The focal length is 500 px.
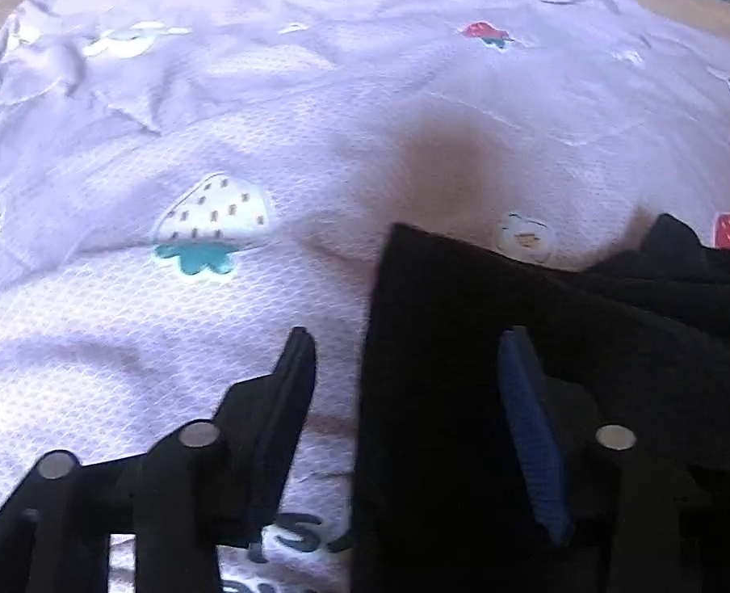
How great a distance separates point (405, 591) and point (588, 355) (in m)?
0.099

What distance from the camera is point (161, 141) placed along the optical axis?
26.1cm

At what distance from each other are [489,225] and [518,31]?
0.790ft

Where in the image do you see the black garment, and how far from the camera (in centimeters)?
(687, 395), 15.1 centimeters

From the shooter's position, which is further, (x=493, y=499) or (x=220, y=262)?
(x=220, y=262)

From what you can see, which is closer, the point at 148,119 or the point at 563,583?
the point at 563,583

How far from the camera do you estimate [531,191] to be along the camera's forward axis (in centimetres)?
25.8

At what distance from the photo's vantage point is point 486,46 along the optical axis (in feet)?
1.098

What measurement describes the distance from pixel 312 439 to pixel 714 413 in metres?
0.147

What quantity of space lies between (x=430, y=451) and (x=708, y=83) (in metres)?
0.429

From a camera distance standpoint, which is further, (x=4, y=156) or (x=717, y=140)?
(x=717, y=140)

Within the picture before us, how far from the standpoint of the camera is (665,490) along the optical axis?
62mm

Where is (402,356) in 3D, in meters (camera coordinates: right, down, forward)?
(0.012, 0.020, 0.161)

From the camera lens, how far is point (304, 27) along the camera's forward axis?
1.115 ft

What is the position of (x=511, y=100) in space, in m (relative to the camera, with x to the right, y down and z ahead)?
(0.098, -0.130, 0.305)

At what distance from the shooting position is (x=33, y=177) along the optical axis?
23.9cm

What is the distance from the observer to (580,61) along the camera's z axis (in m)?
0.349

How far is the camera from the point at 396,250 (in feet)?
0.581
